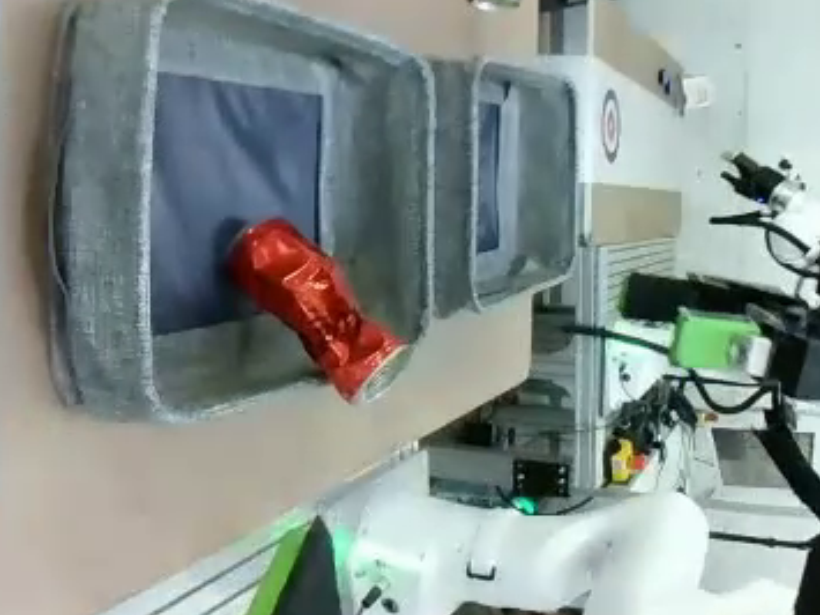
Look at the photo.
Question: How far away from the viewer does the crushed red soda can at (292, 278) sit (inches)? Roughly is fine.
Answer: ~19 in

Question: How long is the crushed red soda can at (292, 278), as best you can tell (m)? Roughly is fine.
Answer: ~0.13 m

